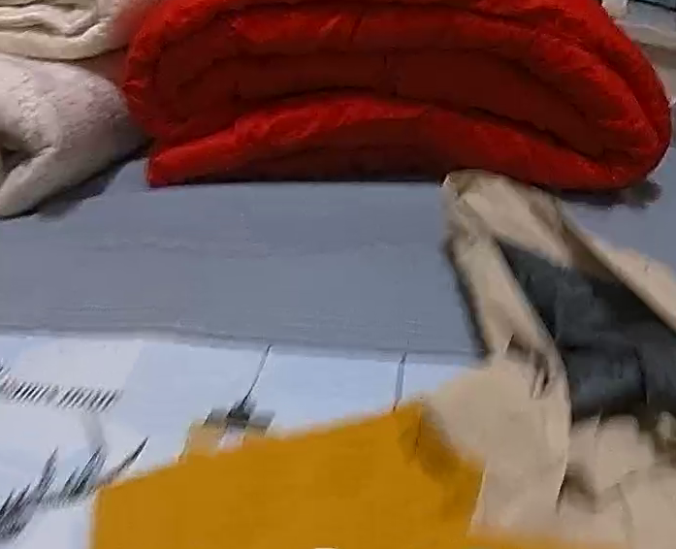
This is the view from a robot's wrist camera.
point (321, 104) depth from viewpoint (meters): 0.580
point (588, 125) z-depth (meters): 0.547
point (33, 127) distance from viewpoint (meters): 0.547
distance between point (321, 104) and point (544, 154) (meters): 0.226
